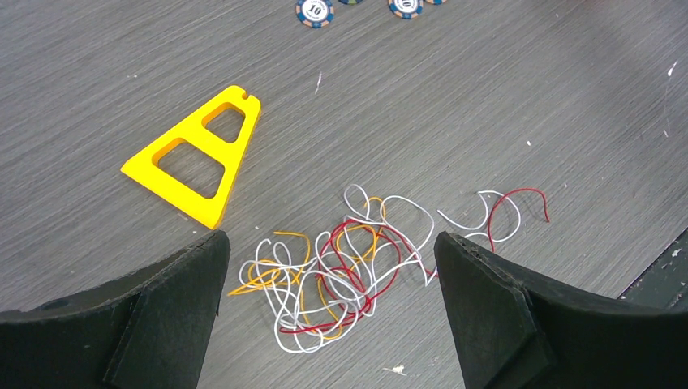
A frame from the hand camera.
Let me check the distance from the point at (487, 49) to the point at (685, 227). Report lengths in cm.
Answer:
Around 30.9 cm.
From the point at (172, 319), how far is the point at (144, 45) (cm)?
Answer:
I get 33.8 cm.
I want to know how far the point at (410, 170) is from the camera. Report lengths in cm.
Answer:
The camera is 36.1 cm from the point at (410, 170).
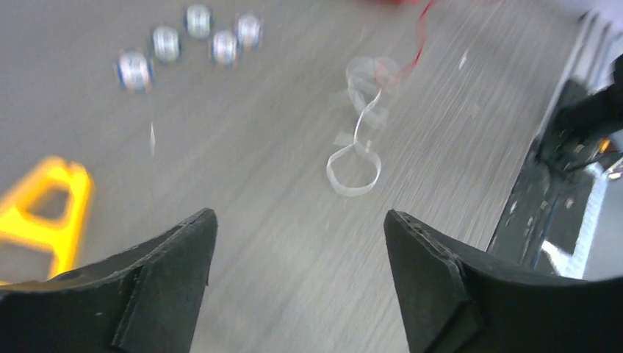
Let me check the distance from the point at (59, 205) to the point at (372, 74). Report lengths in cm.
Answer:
Around 37.6 cm.
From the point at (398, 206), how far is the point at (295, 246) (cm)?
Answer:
I get 13.1 cm.
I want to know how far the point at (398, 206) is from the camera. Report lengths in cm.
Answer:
The camera is 36.9 cm from the point at (398, 206).
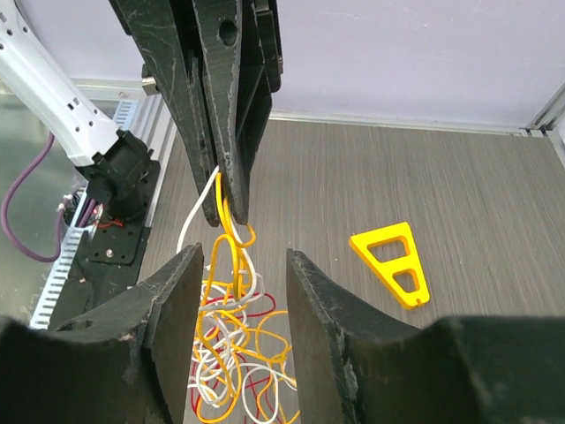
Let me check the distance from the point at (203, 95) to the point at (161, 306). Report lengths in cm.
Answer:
Around 10.5 cm.
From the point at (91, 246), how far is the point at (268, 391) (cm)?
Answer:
I get 32.6 cm.
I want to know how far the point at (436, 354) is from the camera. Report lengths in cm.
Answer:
The camera is 3.8 cm from the point at (436, 354).
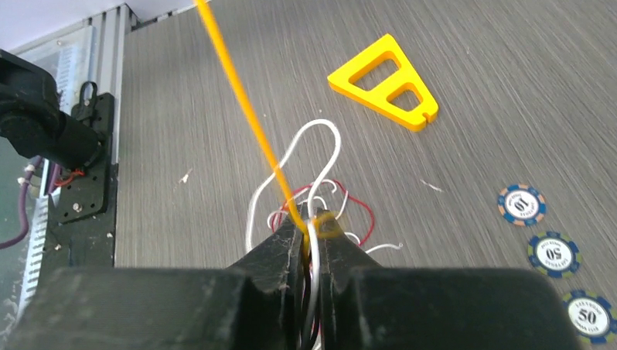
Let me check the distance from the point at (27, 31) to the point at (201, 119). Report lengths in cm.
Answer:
Around 44.8 cm.
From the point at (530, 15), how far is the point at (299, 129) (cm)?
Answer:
I get 30.4 cm.
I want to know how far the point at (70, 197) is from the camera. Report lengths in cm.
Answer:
The camera is 44.6 cm from the point at (70, 197).
